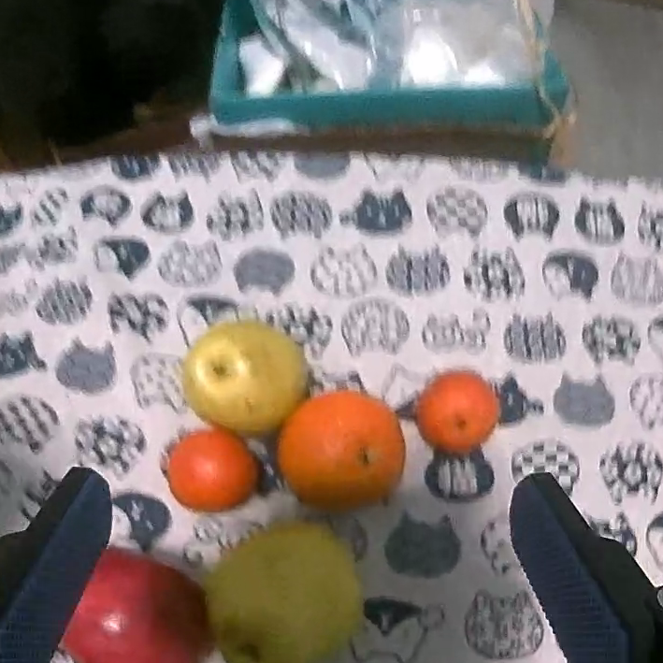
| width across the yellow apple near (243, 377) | 0.06 meters. |
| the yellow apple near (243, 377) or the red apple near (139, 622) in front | The red apple. |
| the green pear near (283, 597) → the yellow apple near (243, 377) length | 0.10 meters. |
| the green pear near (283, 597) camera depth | 0.21 meters. |
